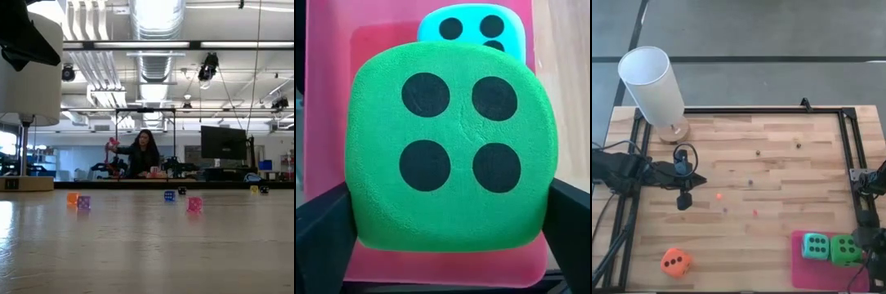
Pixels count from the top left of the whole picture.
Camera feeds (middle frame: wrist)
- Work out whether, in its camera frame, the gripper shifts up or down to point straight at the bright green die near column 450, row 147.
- Up.
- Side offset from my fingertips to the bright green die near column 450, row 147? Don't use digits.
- Left: three millimetres.
